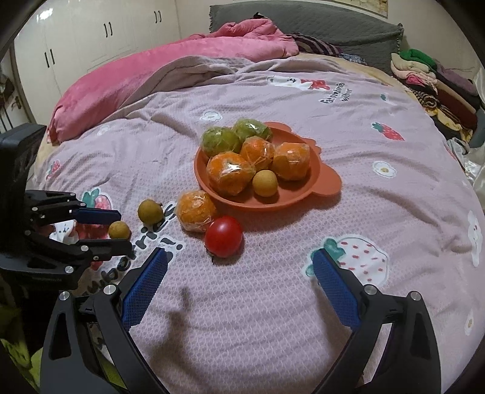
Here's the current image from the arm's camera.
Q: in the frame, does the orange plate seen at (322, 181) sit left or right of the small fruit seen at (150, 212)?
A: Right.
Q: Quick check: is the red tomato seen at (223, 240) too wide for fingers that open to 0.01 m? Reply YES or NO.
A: YES.
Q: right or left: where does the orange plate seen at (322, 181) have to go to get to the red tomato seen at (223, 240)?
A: Left.
